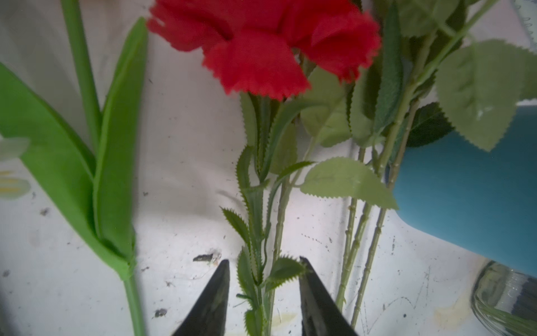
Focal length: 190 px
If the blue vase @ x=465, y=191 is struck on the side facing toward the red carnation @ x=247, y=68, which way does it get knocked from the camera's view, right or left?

right

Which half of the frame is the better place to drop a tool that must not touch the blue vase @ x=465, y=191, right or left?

left

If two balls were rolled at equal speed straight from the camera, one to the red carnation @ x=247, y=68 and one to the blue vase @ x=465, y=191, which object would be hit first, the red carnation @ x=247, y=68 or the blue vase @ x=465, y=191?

the red carnation

